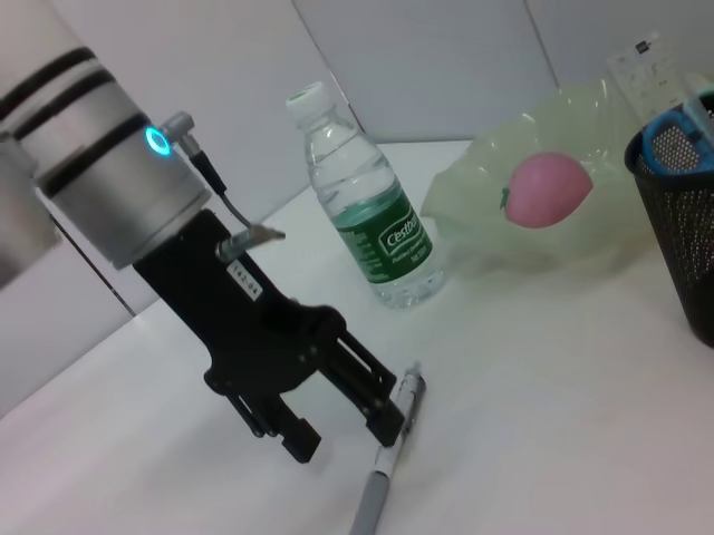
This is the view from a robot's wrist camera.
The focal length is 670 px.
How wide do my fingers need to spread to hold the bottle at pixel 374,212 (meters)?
Around 0.059 meters.
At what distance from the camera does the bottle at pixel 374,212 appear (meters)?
Around 0.487 meters.
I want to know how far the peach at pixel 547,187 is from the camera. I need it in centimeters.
Around 46.5 centimeters.
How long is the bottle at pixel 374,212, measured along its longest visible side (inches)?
Around 7.1 inches.
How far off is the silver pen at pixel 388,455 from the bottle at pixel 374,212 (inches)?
Around 7.0 inches.
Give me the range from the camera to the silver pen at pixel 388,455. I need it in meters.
Around 0.392 meters.
